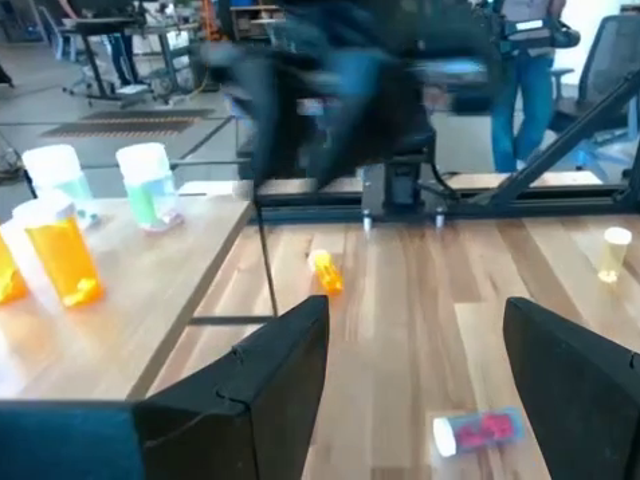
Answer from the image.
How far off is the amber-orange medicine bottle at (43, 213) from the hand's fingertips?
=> 24.2 centimetres
